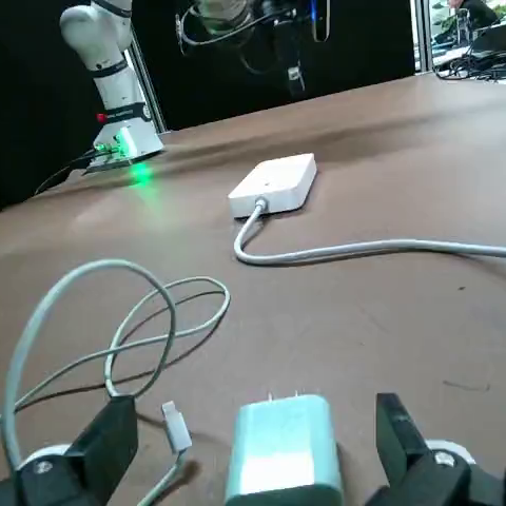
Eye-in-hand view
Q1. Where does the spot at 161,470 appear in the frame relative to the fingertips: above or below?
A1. below

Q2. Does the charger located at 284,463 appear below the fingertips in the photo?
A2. yes

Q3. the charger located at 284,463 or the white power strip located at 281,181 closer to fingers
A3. the charger

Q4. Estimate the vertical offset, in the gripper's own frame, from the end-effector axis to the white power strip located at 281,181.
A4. 0.102 m up

